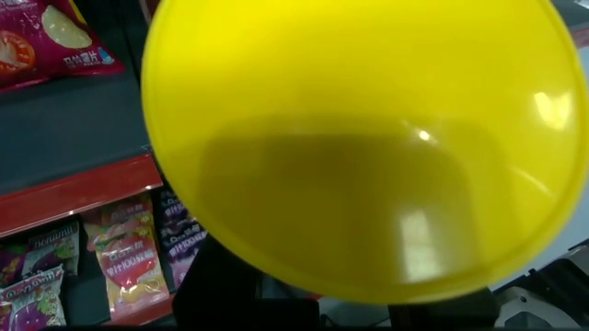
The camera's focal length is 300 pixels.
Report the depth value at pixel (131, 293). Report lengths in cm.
~61.3 centimetres
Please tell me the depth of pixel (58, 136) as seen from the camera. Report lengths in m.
~0.324 metres
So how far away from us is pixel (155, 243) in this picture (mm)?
~661 millimetres
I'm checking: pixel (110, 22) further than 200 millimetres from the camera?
yes
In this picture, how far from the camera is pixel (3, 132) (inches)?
~13.0 inches
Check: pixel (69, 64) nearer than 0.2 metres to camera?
no
